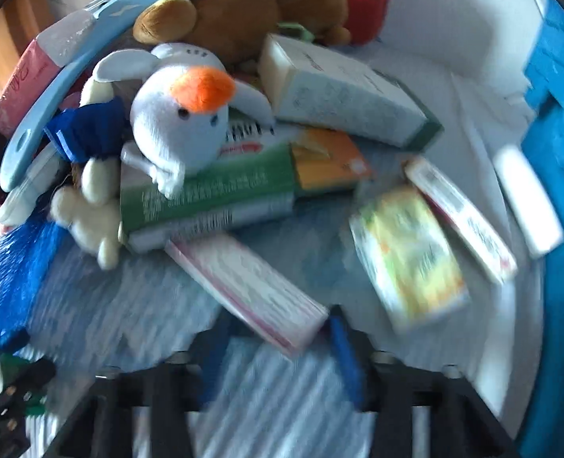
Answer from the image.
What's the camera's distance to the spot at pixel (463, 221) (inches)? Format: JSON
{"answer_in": 5.1}
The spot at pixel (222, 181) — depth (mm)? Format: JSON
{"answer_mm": 113}
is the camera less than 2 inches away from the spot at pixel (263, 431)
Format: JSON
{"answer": false}
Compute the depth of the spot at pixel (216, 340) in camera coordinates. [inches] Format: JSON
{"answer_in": 3.3}
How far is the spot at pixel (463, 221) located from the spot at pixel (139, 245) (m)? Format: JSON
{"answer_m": 0.191}
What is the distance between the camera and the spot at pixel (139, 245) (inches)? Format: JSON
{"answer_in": 4.2}
